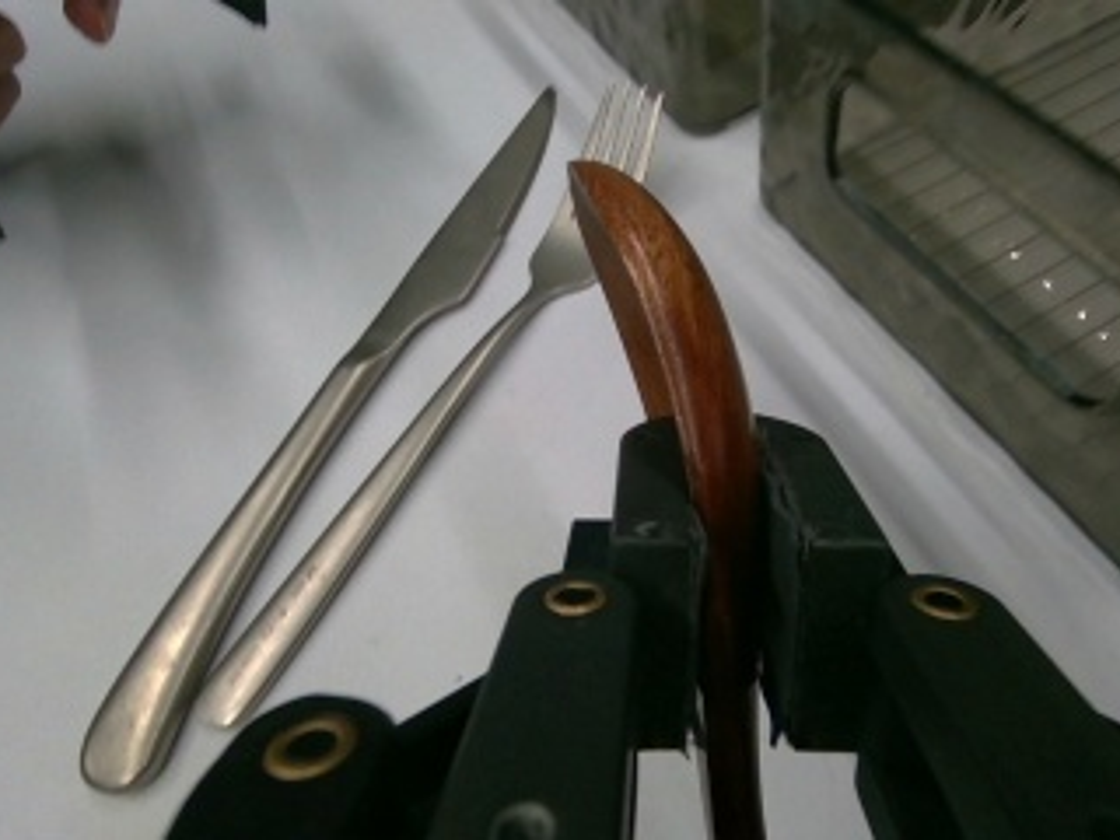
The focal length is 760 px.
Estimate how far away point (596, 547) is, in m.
0.085
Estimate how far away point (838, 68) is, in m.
0.156
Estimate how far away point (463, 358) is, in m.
0.203
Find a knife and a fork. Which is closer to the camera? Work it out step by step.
Knife: pixel (141, 708), depth: about 16.2 cm
Fork: pixel (621, 131), depth: about 23.0 cm
Compare the depths: 16.2 < 23.0
Answer: knife
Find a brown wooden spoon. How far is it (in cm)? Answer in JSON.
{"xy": [652, 278], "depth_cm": 8.6}
